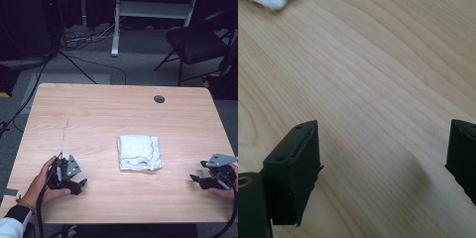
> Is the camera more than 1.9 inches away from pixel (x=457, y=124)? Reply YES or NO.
YES
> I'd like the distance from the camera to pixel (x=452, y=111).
Roughly 5.2 inches
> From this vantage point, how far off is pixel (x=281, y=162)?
Roughly 2.5 inches
